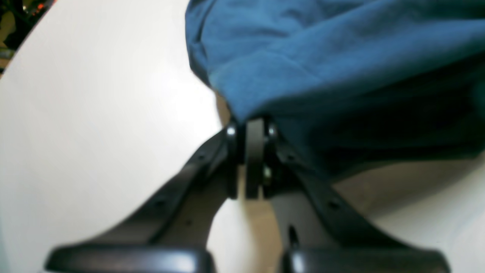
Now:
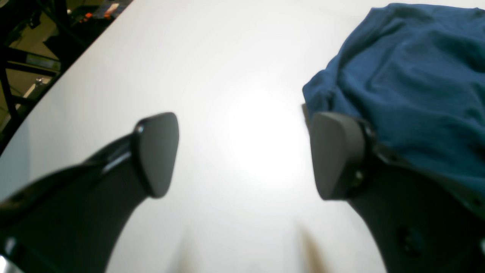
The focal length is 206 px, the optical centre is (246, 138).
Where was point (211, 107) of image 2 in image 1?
[157, 57]
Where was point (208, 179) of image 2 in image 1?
[157, 115]
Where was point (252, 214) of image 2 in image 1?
[195, 135]
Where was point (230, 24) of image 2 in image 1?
out of view
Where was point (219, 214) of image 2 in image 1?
[167, 139]
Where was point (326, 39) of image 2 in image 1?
out of view
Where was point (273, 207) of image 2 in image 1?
[212, 127]
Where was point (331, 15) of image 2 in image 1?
out of view
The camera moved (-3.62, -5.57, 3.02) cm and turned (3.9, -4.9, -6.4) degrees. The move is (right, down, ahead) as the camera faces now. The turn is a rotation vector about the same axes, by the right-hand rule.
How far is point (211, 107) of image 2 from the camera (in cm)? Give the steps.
Same point in image 1: (157, 57)
Lens distortion: small
Without the rotation = (157, 57) rotated by (-3.9, 4.9, 6.4) degrees = (187, 67)
Parallax in y = 67 - 107 = -40 px
Pixels from centre = 67 - 138 = -71 px
Depth = (focal length * move down - pixels from centre * move ahead) / parallax = (206 * (-5.57) - (-71) * 3.02) / (-40) = (-1147.42 - (-214.42)) / (-40) = -933 / (-40) = 23.3 cm
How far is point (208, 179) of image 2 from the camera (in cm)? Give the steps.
Same point in image 1: (157, 115)
Lens distortion: small
Without the rotation = (157, 115) rotated by (-3.9, 4.9, 6.4) degrees = (180, 121)
Parallax in y = 121 - 179 = -58 px
Pixels from centre = 121 - 138 = -17 px
Depth = (focal length * move down - pixels from centre * move ahead) / parallax = (206 * (-5.57) - (-17) * 3.02) / (-58) = (-1147.42 - (-51.34)) / (-58) = -1096.08 / (-58) = 18.9 cm
